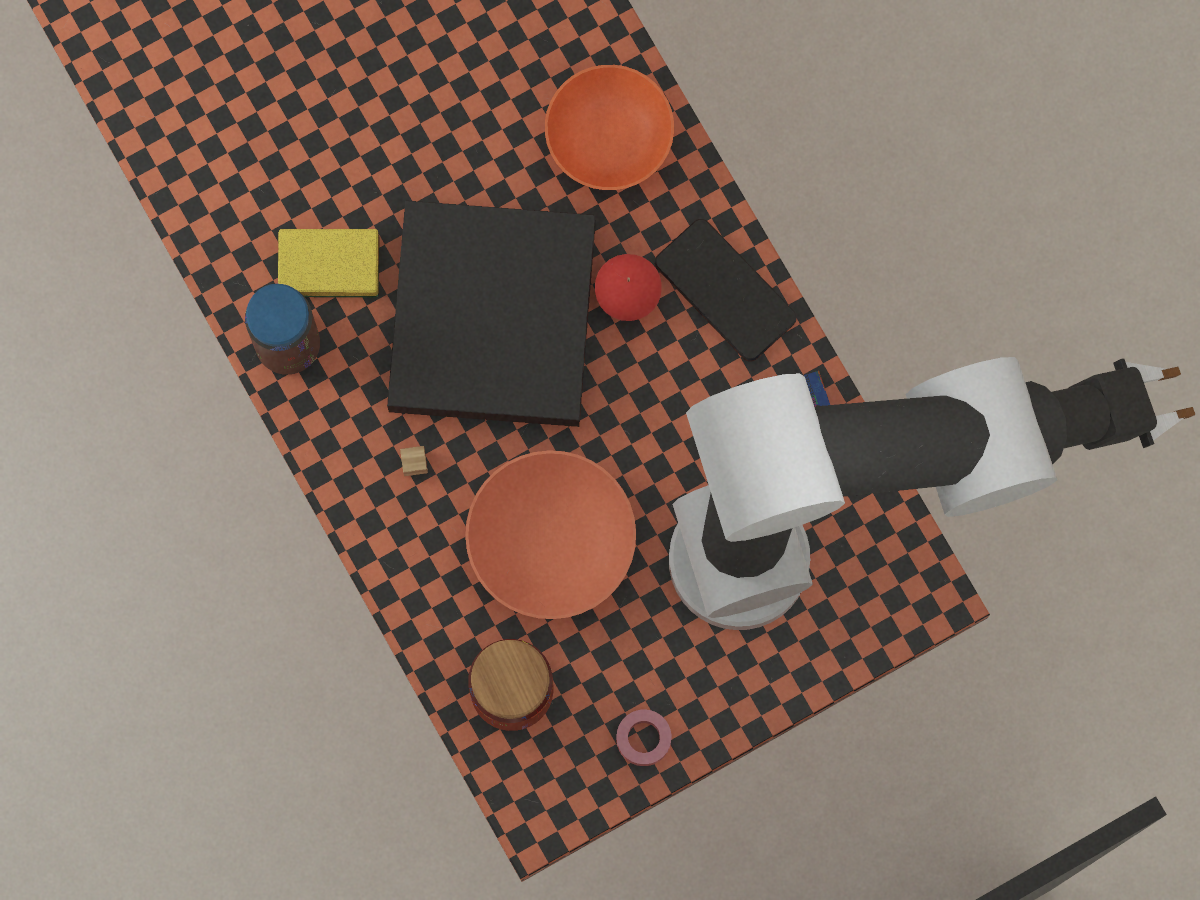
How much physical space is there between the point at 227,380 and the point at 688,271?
91.4 cm

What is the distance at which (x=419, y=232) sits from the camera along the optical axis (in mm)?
4119

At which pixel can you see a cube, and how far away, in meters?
(413, 461), 4.090 meters

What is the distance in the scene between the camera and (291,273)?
162.26 inches

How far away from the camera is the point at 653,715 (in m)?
4.050

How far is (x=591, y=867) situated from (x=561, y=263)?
0.946 metres

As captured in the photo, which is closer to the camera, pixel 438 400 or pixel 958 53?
pixel 438 400

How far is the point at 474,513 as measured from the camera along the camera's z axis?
4.065 metres

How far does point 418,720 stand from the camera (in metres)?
4.803

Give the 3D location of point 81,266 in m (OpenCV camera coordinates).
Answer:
(-0.624, -0.221, 4.901)

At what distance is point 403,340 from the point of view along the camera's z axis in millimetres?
4099

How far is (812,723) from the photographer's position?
15.760ft

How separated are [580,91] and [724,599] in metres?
0.575

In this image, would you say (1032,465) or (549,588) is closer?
(1032,465)

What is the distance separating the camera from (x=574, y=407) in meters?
4.087

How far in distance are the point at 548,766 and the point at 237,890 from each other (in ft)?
2.706

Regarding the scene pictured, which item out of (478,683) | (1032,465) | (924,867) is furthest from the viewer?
(924,867)

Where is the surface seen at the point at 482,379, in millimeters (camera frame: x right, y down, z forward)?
(-118, -71, 4092)
